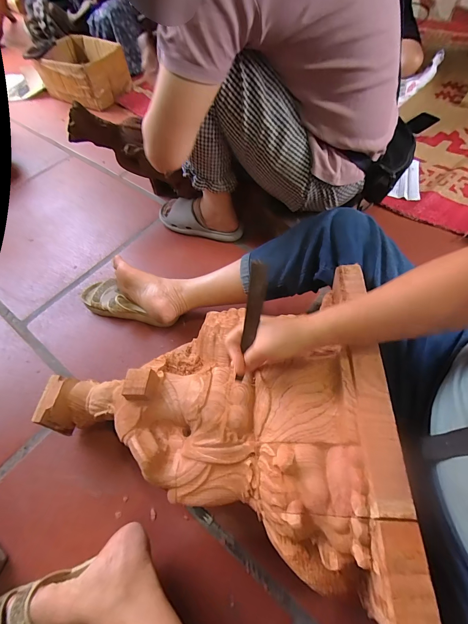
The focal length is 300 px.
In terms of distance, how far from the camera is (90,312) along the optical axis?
0.70m

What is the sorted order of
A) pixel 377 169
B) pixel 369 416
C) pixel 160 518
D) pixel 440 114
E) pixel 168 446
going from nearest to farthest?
1. pixel 369 416
2. pixel 168 446
3. pixel 160 518
4. pixel 377 169
5. pixel 440 114

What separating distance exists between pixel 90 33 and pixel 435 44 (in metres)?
1.59

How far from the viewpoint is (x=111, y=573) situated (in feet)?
1.24

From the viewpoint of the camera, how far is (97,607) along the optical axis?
1.164ft

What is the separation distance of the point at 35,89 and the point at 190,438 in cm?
159.6

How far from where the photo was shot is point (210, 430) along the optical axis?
409 millimetres

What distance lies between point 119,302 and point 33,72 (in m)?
1.22

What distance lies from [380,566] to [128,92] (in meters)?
1.61

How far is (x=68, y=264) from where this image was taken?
2.598 ft

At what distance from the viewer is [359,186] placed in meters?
0.63

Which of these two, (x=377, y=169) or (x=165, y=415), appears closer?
(x=165, y=415)

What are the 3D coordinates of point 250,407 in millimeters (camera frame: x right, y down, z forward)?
(22, 129, 406)

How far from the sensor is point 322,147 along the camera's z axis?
564 millimetres

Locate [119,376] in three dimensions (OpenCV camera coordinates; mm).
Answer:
(-237, 134, 622)

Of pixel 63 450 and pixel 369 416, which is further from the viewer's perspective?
pixel 63 450

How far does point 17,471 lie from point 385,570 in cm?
58.6

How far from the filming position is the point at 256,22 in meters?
0.41

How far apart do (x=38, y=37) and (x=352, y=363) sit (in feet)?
5.63

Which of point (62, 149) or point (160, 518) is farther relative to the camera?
point (62, 149)

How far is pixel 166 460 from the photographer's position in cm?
41.7

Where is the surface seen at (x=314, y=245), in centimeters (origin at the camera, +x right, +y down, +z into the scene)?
(14.2, -11.8, 53.5)

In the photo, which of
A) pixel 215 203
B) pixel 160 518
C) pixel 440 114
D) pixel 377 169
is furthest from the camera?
pixel 440 114
